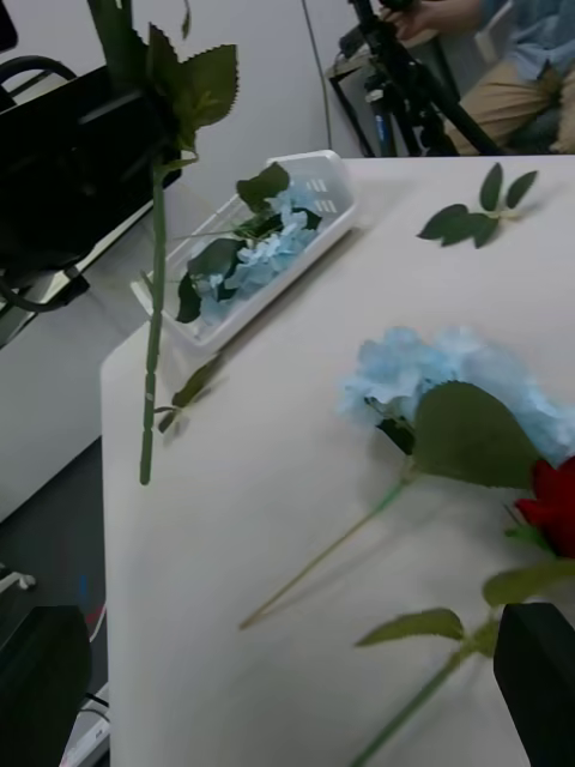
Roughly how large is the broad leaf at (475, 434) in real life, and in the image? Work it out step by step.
Actual span ≈ 7.2 cm
Edge pixels: (415, 421), (535, 447)
Apparent span = √((535 − 415)² + (447 − 421)²) = 123 px
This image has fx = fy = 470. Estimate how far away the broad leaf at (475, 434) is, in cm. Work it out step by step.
Distance = focal length × actual span / apparent span = 470 × 7.2 / 123 = 27.5 cm
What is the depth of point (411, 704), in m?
0.27
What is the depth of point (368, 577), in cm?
34.1
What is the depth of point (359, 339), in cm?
54.6
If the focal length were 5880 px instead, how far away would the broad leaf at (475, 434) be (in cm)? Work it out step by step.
Distance = focal length × actual span / apparent span = 5880 × 7.2 / 123 = 344.2 cm
